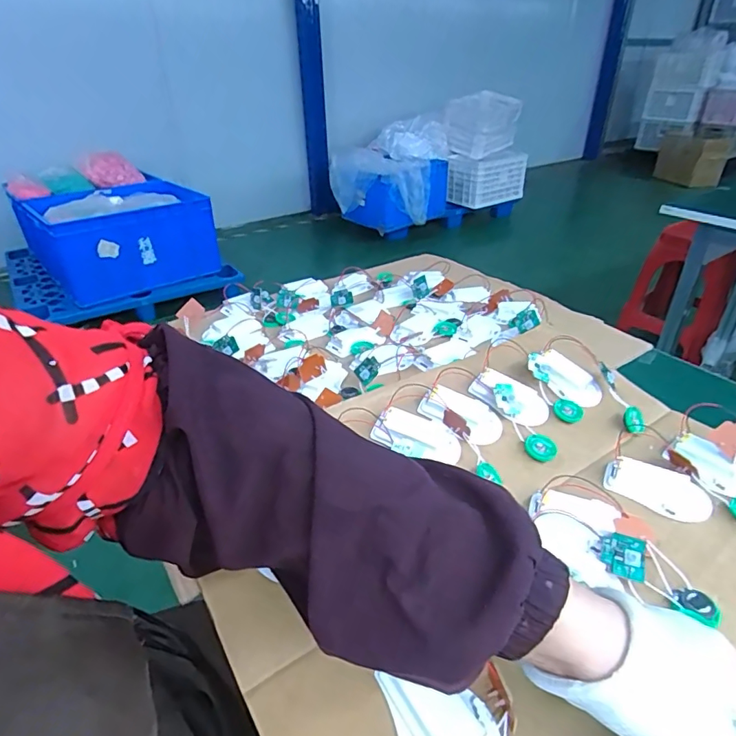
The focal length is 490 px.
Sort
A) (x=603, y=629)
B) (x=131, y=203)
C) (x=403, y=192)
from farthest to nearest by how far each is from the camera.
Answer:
(x=403, y=192)
(x=131, y=203)
(x=603, y=629)

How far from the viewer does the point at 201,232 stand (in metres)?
2.228

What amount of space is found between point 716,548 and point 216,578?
1.217 feet

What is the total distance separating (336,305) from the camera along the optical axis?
684 millimetres

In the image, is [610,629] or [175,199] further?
[175,199]

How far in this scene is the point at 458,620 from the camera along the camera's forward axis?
20.6 centimetres

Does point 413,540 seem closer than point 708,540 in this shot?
Yes

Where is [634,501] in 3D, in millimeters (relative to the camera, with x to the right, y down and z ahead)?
(225, 113, 410)

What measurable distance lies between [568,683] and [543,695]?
0.306 ft

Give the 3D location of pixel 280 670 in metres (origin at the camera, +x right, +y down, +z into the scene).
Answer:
(-0.053, 0.186, 0.298)

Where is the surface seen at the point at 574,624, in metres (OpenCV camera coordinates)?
(0.090, 0.111, 0.210)

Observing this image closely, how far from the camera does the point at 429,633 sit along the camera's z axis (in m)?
0.206

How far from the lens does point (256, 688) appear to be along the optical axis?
29.2cm

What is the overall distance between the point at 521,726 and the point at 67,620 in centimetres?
24.5

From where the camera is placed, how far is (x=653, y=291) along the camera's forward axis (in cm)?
191.9

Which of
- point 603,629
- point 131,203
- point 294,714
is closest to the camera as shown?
point 603,629

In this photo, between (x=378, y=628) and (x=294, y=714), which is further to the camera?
(x=294, y=714)

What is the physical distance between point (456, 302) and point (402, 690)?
53.2 centimetres

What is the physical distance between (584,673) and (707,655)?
0.066 meters

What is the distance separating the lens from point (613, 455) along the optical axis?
46.2cm

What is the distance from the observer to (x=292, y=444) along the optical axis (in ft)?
0.744

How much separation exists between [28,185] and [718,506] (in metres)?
2.698

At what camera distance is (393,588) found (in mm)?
218
